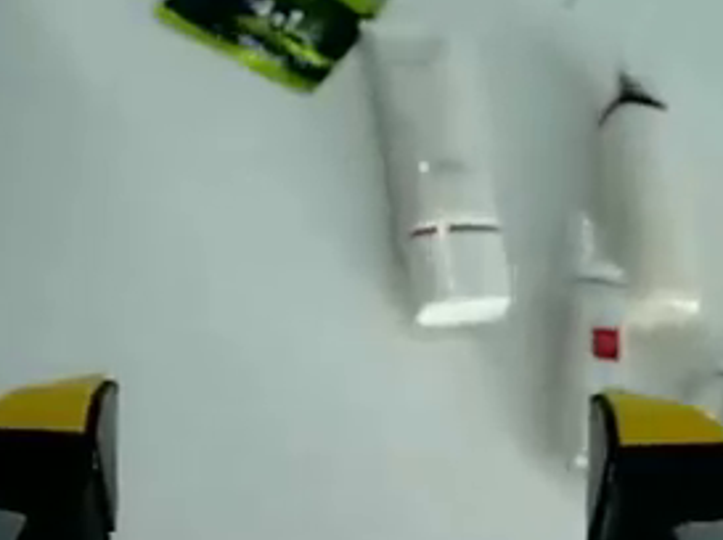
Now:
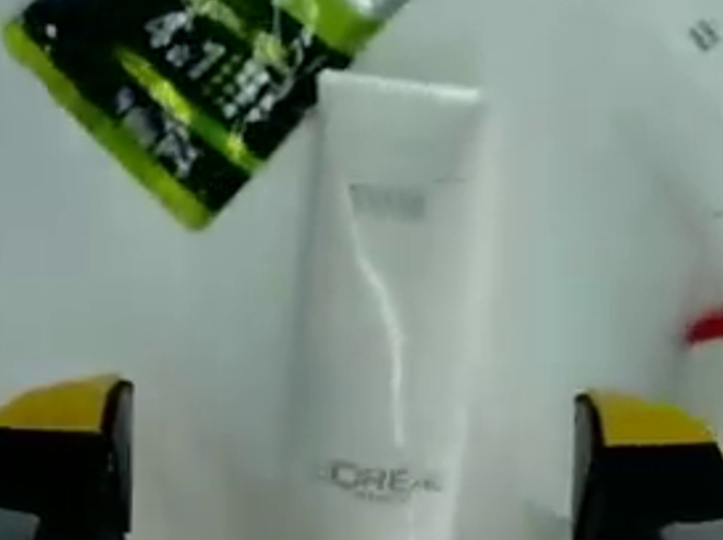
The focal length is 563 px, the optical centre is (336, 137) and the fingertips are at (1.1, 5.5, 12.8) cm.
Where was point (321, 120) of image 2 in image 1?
[367, 42]
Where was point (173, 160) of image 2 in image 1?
[285, 63]
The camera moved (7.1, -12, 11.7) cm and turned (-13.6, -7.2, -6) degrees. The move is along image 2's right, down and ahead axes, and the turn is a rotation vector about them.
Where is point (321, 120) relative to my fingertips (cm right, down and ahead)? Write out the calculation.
Same point in image 1: (367, 42)
Lens distortion: small
Without the rotation = (367, 42) rotated by (13.6, 7.2, 6) degrees = (462, -99)
Shift in y = -99 - 120 = -219 px
Pixels from centre = -99 - 137 = -236 px
Depth = (focal length · move down - pixels from centre · move ahead) / shift = (563 · (-12) - (-236) · 11.7) / (-219) = (-6756 - (-2761.2)) / (-219) = -3994.8 / (-219) = 18.2 cm
Right of the camera = (x - centre x) · depth / focal length = (321 - 336) · 18.2 / 563 = -0.5 cm
Down from the camera = (y - centre y) · depth / focal length = (120 - 137) · 18.2 / 563 = -0.5 cm
From the fingertips = (right, down, depth) - fingertips = (-0.5, -0.5, 18.2) - (1.1, 5.5, 12.8) = (-1.6, -6.0, 5.4) cm
Would closing now pinch that exact spot? no
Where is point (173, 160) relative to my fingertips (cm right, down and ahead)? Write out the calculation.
Same point in image 1: (285, 63)
Lens distortion: small
Without the rotation = (285, 63) rotated by (13.6, 7.2, 6) degrees = (371, -81)
Shift in y = -81 - 160 = -241 px
Pixels from centre = -81 - 137 = -218 px
Depth = (focal length · move down - pixels from centre · move ahead) / shift = (563 · (-12) - (-218) · 11.7) / (-241) = (-6756 - (-2550.6)) / (-241) = -4205.4 / (-241) = 17.4 cm
Right of the camera = (x - centre x) · depth / focal length = (173 - 336) · 17.4 / 563 = -5.0 cm
Down from the camera = (y - centre y) · depth / focal length = (160 - 137) · 17.4 / 563 = 0.7 cm
From the fingertips = (right, down, depth) - fingertips = (-5.0, 0.7, 17.4) - (1.1, 5.5, 12.8) = (-6.1, -4.8, 4.6) cm
Would closing now pinch that exact spot? no
